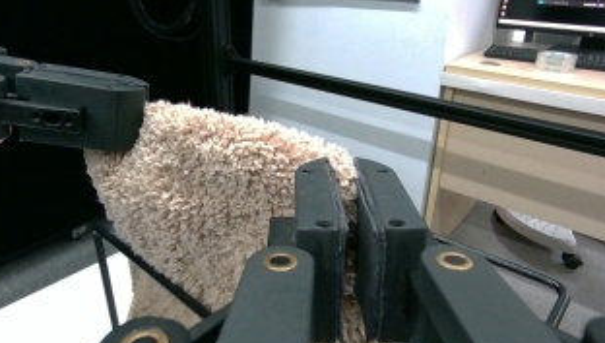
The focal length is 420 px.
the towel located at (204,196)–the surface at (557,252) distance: 1.83 m
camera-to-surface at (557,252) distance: 1.63 m
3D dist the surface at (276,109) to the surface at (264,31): 0.32 m
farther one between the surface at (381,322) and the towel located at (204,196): the towel located at (204,196)
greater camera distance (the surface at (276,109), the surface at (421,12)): the surface at (276,109)
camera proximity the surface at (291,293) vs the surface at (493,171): the surface at (291,293)
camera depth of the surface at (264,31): 1.65 m
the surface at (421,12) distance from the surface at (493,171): 0.54 m
